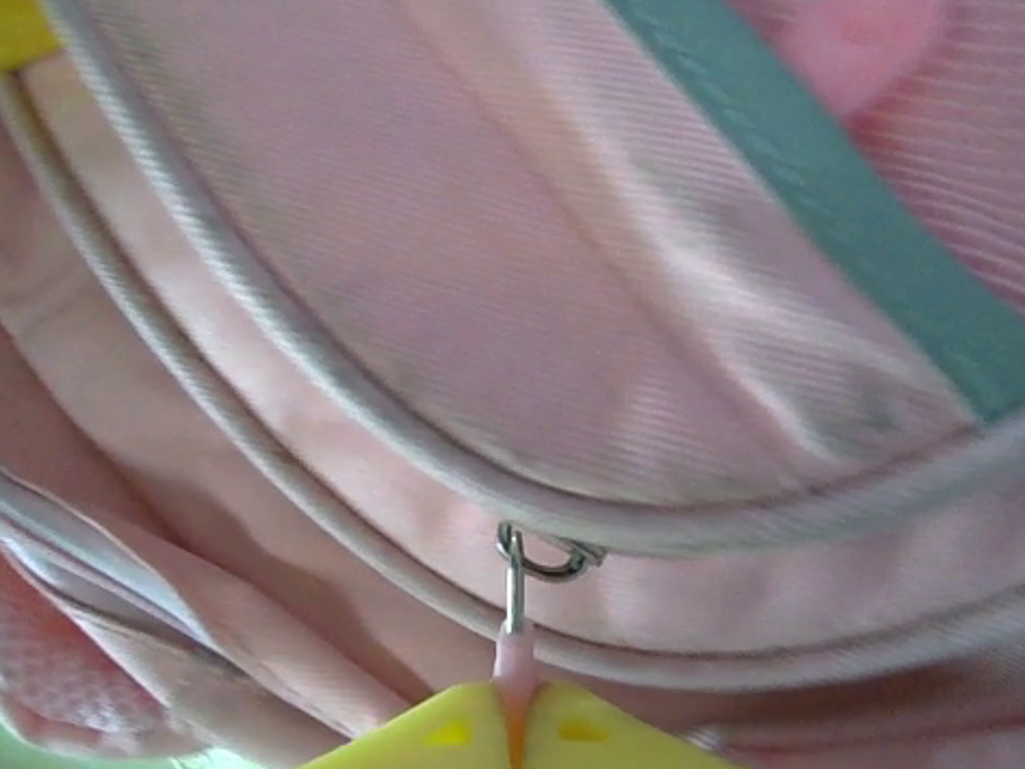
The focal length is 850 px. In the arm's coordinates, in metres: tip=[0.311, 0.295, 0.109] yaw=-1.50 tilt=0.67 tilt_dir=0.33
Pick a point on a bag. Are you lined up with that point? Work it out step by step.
Bag: at (714, 235)
Where the gripper would land if lowered vertically: (553, 695)
Offset right in the picture ≈ 0.026 m
Offset up in the picture ≈ 0.052 m
Picture right, in the arm's axes = (cos(yaw), sin(yaw)) = (cos(-1.50), sin(-1.50)) = (0.071, -0.997)
Picture up, in the arm's axes = (-sin(yaw), cos(yaw)) = (0.997, 0.071)
Move = offset right × picture right + offset up × picture up = 0.026 × (0.071, -0.997) + 0.052 × (0.997, 0.071) = (0.054, -0.022) m
New position = tip + move = (0.311, 0.295) + (0.054, -0.022) = (0.365, 0.273) m
Length of the move = √(0.054² + (-0.022)²) = 0.058 m
Lined up (within 0.02 m)? 0.058 ≥ 0.02, so no
